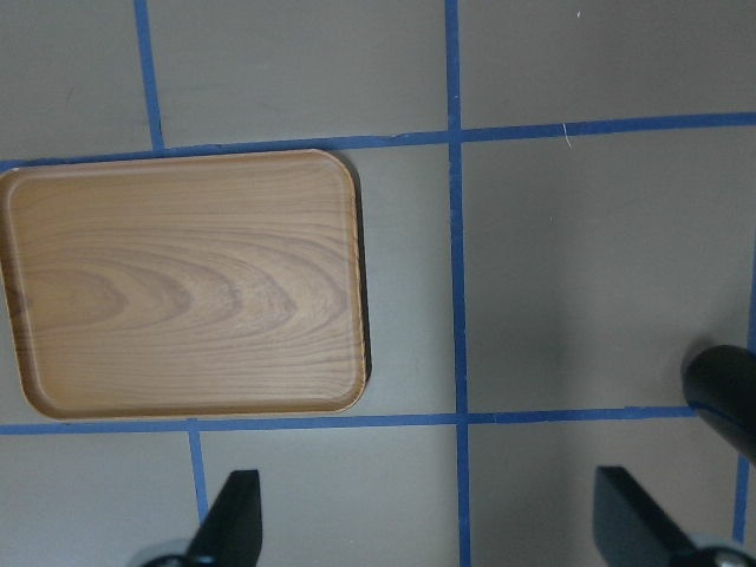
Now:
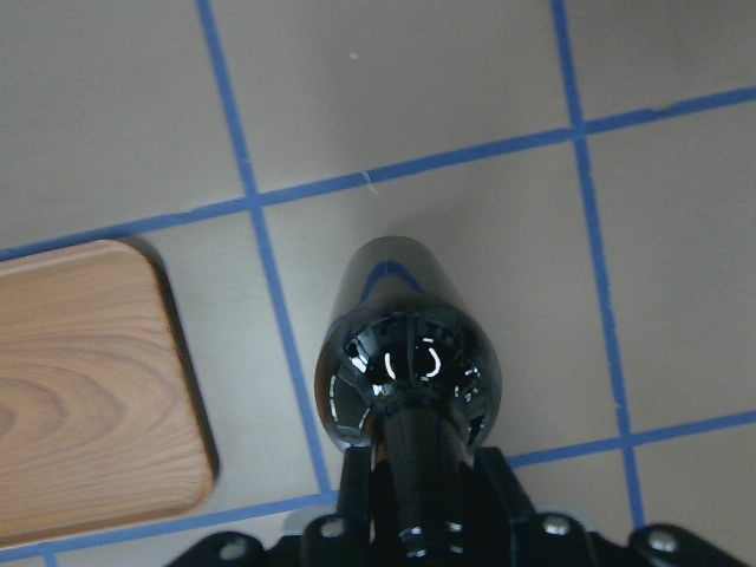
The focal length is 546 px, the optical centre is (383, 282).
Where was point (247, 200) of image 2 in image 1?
[449, 133]
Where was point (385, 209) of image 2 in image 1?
[574, 162]
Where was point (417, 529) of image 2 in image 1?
moved
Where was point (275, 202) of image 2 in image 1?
[475, 140]
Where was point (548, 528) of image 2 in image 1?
on the gripper
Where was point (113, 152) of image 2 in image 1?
[334, 69]
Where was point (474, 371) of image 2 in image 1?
out of view
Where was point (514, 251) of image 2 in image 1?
[683, 220]
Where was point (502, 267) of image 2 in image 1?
[669, 234]
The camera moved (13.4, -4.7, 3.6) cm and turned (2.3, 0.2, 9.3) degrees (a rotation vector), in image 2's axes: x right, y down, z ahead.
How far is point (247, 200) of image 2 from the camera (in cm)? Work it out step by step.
Match in image 1: (449, 133)
Lens distortion: small
Without the rotation = (449, 133) rotated by (-2.3, -0.2, -9.3) degrees = (423, 148)
Shift in x = 423 − 247 = 176 px
Pixels from centre = 423 − 383 = 40 px
Depth = (focal length × move right − pixels from centre × move ahead) ÷ shift = (546 × 13.4 − 40 × 3.6) ÷ 176 = (7316.4 − 144) ÷ 176 = 7172.4 ÷ 176 = 40.8 cm
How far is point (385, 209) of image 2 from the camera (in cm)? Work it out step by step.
Match in image 1: (574, 162)
Lens distortion: small
Without the rotation = (574, 162) rotated by (-2.3, -0.2, -9.3) degrees = (550, 156)
Shift in x = 550 − 385 = 165 px
Pixels from centre = 550 − 383 = 167 px
Depth = (focal length × move right − pixels from centre × move ahead) ÷ shift = (546 × 13.4 − 167 × 3.6) ÷ 165 = (7316.4 − 601.2) ÷ 165 = 6715.2 ÷ 165 = 40.7 cm
